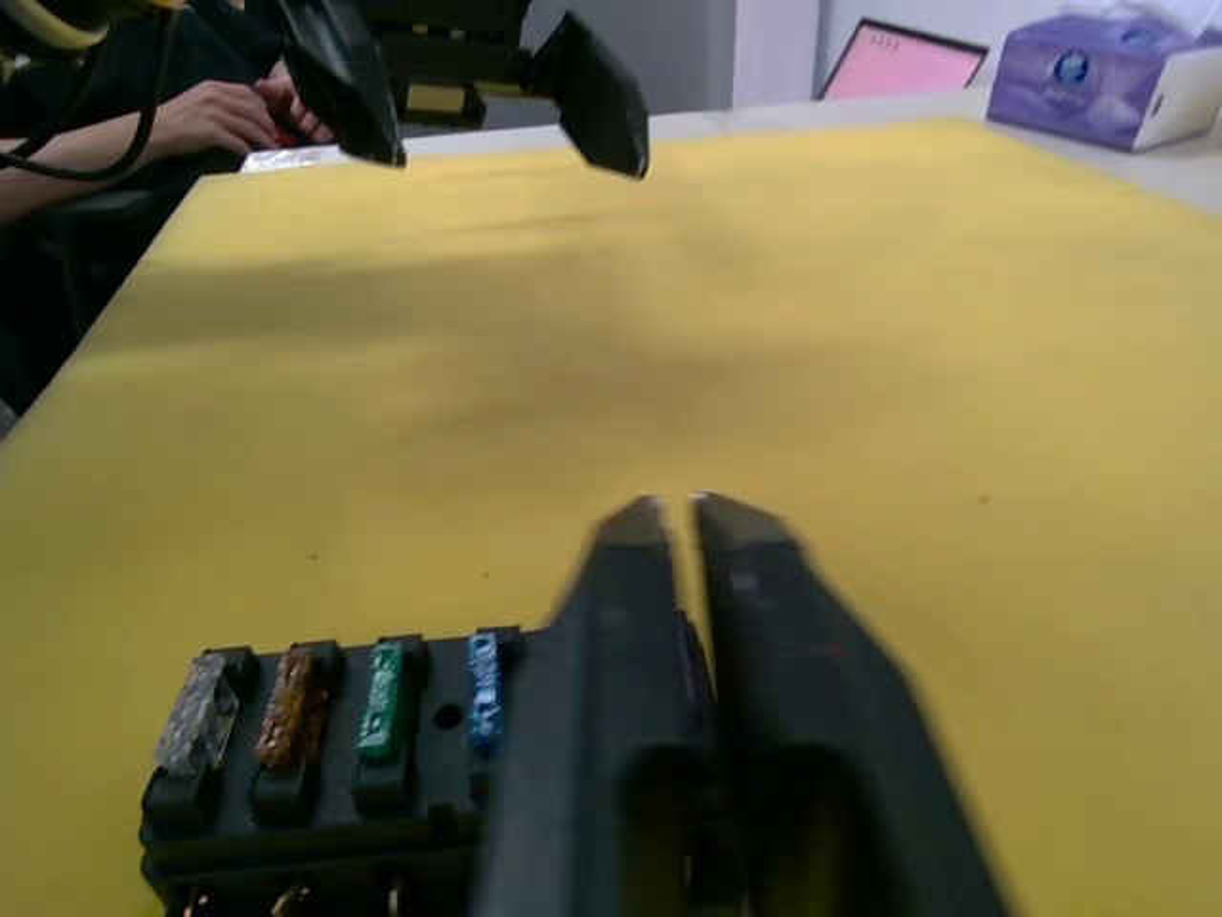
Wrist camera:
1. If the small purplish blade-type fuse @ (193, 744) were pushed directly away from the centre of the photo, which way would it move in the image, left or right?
left
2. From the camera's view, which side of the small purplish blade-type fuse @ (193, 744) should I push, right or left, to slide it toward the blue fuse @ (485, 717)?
left
